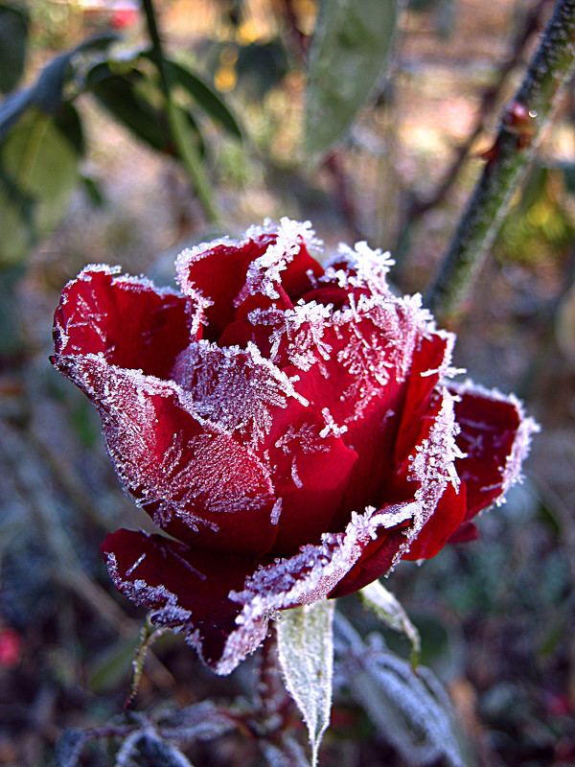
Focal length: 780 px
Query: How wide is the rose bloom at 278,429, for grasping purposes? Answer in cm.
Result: It's about 6.7 cm across.
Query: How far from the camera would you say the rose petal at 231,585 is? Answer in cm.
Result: 10.9 cm or so.
